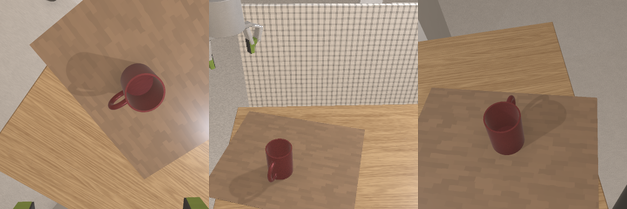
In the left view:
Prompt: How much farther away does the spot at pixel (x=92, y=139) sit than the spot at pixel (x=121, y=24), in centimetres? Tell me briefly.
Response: Around 8.3 centimetres, I think.

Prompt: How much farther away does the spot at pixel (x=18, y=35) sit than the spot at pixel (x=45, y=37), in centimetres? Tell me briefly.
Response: Around 88.2 centimetres, I think.

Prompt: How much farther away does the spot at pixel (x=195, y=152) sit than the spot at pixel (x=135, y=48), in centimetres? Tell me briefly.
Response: Around 8.4 centimetres, I think.

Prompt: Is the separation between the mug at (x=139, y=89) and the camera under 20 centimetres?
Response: No.

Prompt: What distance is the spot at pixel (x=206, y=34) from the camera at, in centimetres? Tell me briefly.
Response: Somewhere near 43.2 centimetres.

